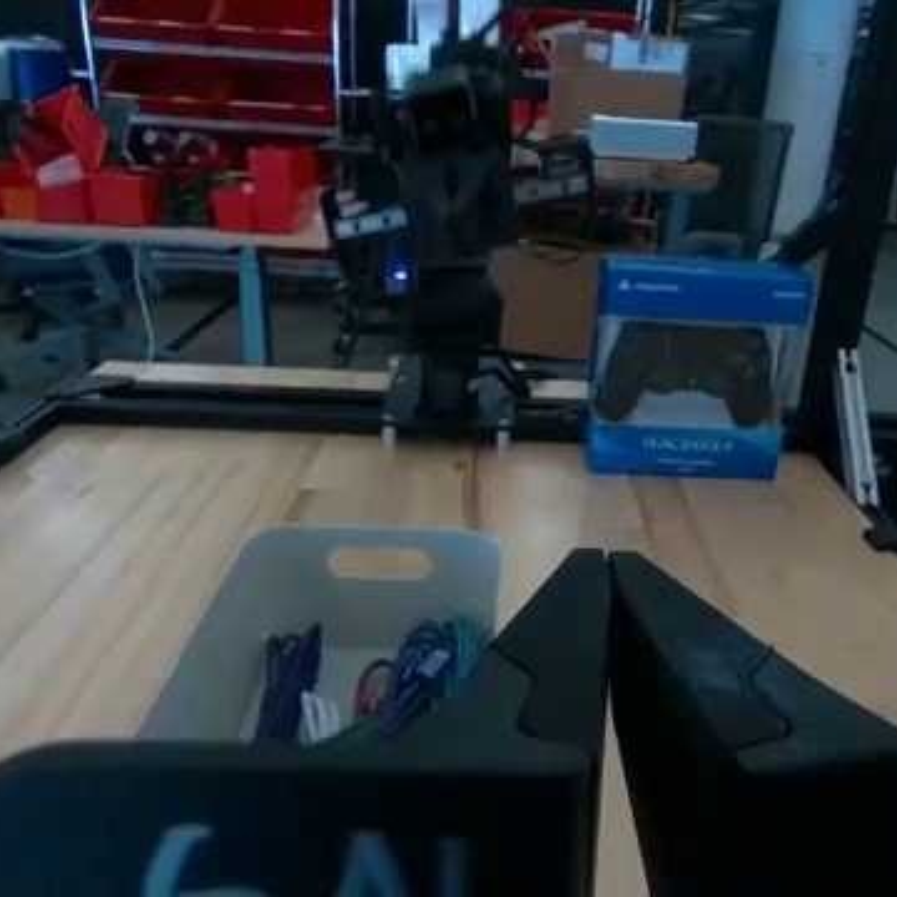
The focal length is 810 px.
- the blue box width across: 17.1 cm
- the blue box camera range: 69.6 cm
